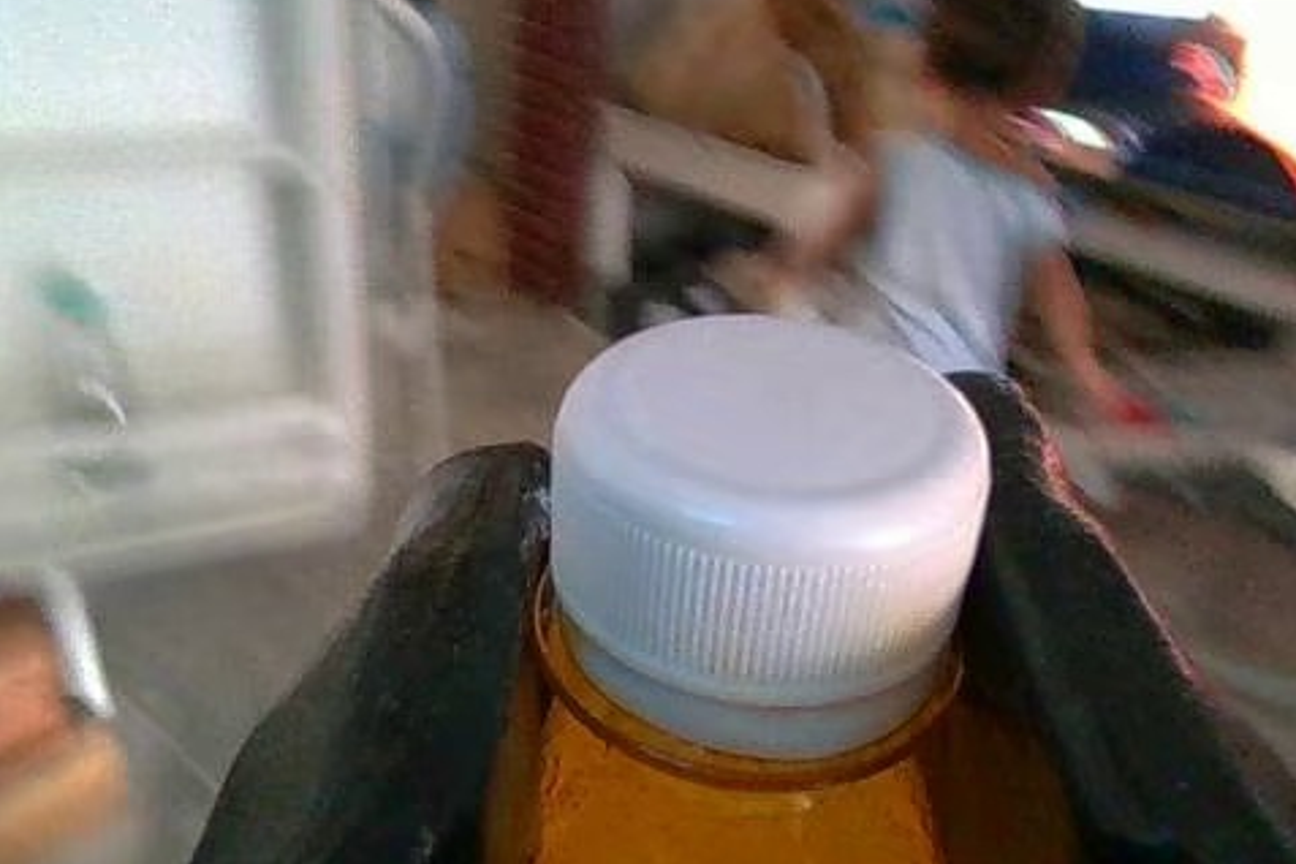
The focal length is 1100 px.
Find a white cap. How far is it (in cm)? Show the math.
Position in the image: (772, 482)
Edge pixels: (552, 508), (970, 564)
Size in the image = √((970 - 552)² + (564 - 508)²) = 422 px
Real size ≈ 2.7 cm
Depth = focal length × real size / size in the image = 1100 × 2.7 / 422 = 7.0 cm
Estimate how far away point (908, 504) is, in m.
0.065
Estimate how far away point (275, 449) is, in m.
0.952
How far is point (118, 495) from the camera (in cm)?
90.4
